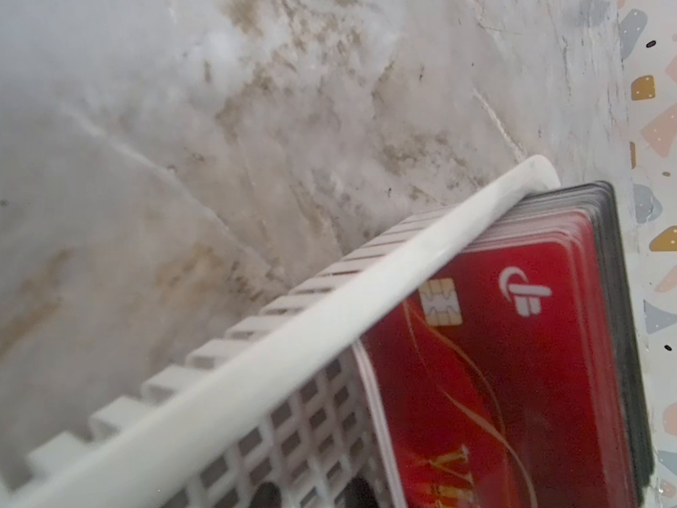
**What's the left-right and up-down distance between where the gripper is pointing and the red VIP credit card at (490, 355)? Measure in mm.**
Right 39 millimetres / up 25 millimetres.

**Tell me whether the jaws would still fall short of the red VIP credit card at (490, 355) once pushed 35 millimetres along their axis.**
No.

